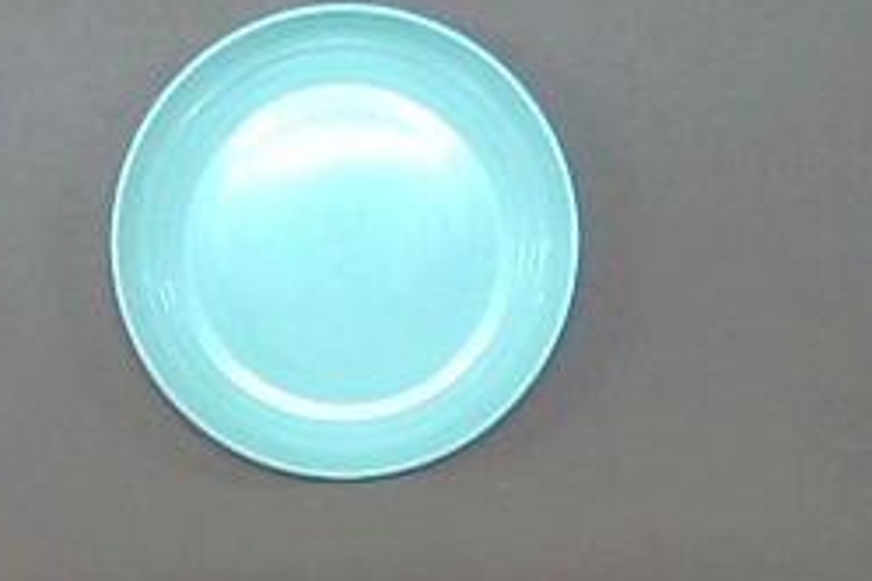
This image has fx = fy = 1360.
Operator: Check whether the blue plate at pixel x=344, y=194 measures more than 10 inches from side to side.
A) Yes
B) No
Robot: B
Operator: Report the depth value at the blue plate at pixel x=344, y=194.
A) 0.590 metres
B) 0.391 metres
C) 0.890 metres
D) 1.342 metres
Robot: A
